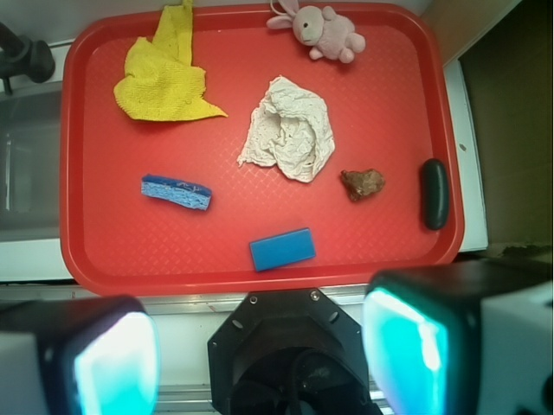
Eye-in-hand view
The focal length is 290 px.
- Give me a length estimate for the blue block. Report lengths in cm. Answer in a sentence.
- That's around 5.8cm.
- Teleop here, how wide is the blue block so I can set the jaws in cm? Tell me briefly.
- Best guess: 2.9cm.
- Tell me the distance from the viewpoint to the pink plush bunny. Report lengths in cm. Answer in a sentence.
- The depth is 28.0cm.
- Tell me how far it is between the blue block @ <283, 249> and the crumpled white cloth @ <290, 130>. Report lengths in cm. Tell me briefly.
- Roughly 11.5cm.
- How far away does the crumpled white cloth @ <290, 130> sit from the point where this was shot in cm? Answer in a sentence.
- The depth is 27.6cm.
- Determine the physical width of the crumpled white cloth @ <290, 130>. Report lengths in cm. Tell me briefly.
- Something like 8.8cm.
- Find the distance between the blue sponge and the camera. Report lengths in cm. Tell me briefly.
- 26.4cm from the camera.
